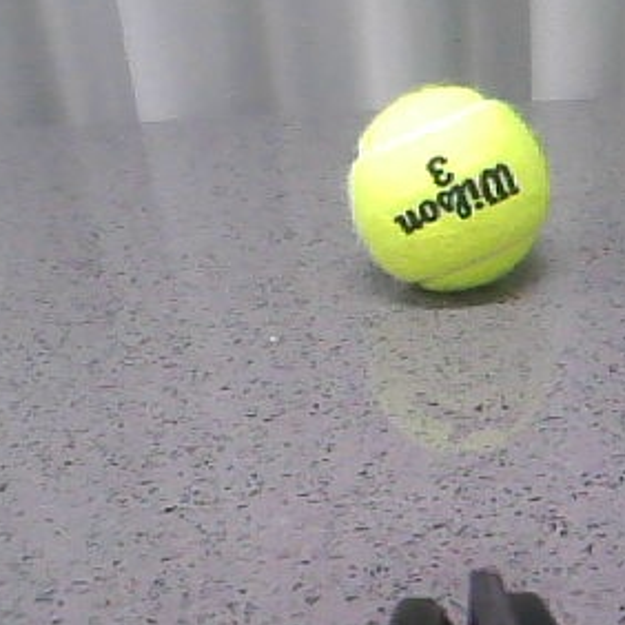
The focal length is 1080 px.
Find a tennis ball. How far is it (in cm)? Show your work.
Location: (448, 180)
Edges: (448, 87), (448, 289)
Size in pixels = 289 - 87 = 202 px
Real size ≈ 6.5 cm
Depth = focal length × real size / size in pixels = 1080 × 6.5 / 202 = 34.8 cm
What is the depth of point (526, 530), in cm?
25.0
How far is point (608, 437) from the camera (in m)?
0.284
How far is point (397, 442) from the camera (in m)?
0.289
